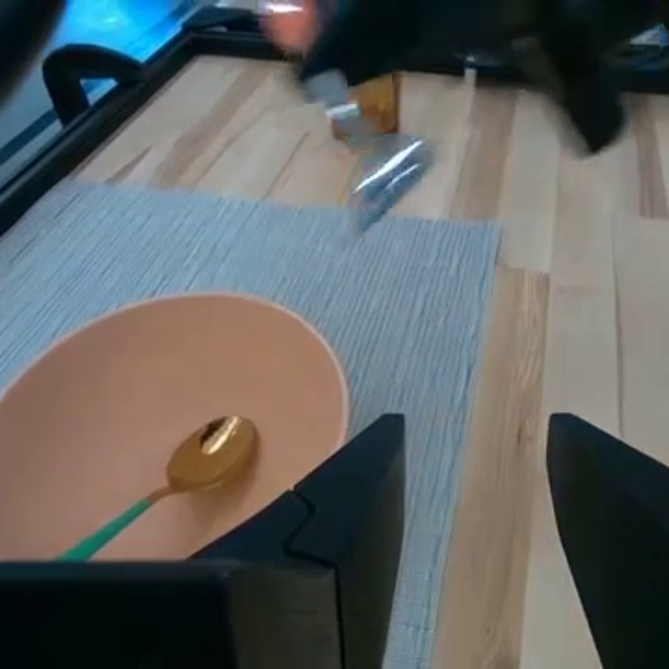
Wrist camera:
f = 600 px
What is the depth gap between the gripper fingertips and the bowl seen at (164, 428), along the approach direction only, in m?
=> 0.163 m
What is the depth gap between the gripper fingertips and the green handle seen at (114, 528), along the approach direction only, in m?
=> 0.093 m
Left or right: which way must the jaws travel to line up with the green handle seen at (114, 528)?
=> left
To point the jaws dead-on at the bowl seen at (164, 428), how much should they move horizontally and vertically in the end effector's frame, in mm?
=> left by 138 mm and down by 85 mm
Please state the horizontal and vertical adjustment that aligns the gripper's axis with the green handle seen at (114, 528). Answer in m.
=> left by 0.130 m and down by 0.090 m
